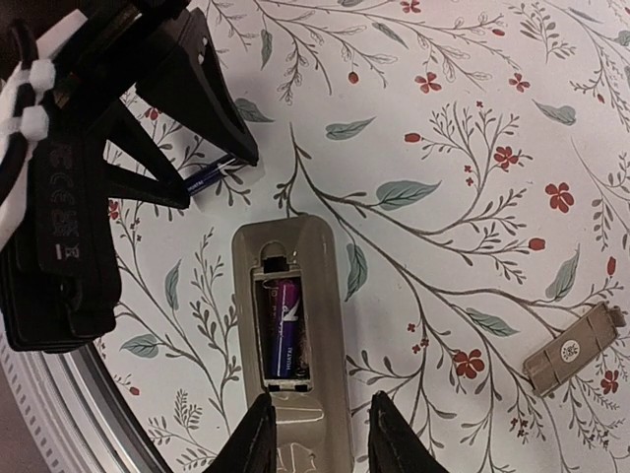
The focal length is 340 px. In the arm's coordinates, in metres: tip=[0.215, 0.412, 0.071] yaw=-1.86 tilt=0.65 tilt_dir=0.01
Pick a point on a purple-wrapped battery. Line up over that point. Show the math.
Purple-wrapped battery: pixel (285, 345)
Where the gripper would land: (343, 372)
Error right in the picture: about -0.025 m
Error up in the picture: about 0.013 m
Picture right, in the arm's axes = (cos(yaw), sin(yaw)) = (cos(-1.86), sin(-1.86)) = (-0.285, -0.958)
Picture up, in the arm's axes = (-sin(yaw), cos(yaw)) = (0.958, -0.285)
Move = error right * picture right + error up * picture up = -0.025 * (-0.285, -0.958) + 0.013 * (0.958, -0.285) = (0.020, 0.020) m
Goal = tip + move = (0.215, 0.412) + (0.020, 0.020) = (0.235, 0.432) m
Distance to move = sqrt(0.020^2 + 0.020^2) = 0.028 m
Lined up already (within 0.02 m)? 0.028 >= 0.02, so no
